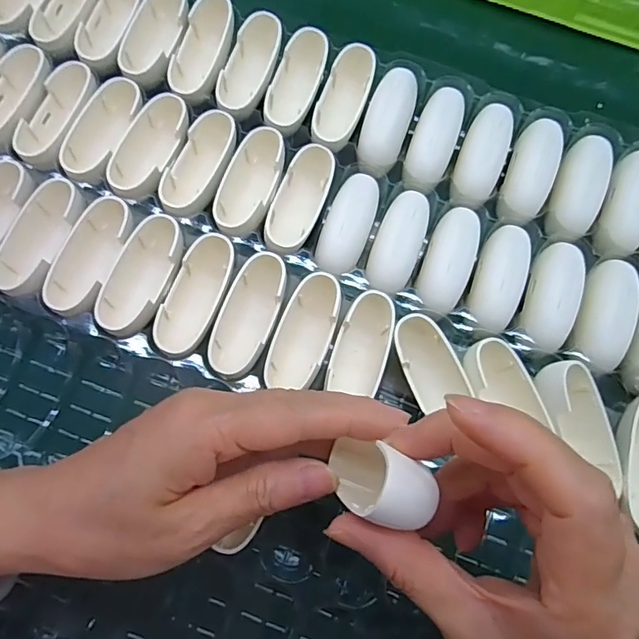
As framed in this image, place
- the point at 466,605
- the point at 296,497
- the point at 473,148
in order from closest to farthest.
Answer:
the point at 466,605 → the point at 296,497 → the point at 473,148

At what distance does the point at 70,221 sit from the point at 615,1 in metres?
0.374

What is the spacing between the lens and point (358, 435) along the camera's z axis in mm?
190

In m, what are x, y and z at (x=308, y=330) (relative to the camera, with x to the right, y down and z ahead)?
(-0.006, 0.006, 0.288)

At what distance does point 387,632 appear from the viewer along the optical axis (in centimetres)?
24.9

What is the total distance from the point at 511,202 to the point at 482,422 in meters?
0.207

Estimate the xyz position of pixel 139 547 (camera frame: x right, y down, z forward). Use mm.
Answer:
(-62, 78, 175)

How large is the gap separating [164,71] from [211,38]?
0.124ft

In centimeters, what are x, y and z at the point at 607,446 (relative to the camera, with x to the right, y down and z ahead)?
(14.4, 6.4, 25.5)

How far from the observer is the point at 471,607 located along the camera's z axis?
0.535 ft

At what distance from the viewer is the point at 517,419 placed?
5.44 inches

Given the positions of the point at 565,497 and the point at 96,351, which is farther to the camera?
the point at 96,351

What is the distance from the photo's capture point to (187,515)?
0.181m

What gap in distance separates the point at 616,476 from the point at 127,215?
288 mm

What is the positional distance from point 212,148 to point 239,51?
0.216ft

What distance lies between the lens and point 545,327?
27.5cm

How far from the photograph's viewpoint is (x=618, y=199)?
30.5 cm

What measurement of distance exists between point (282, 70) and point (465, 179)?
134mm

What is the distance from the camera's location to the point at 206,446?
17.9cm

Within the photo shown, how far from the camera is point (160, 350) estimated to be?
25.9cm

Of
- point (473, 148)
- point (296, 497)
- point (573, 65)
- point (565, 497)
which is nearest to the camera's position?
point (565, 497)

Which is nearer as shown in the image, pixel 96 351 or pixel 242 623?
pixel 242 623

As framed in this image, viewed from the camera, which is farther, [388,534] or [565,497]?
[388,534]
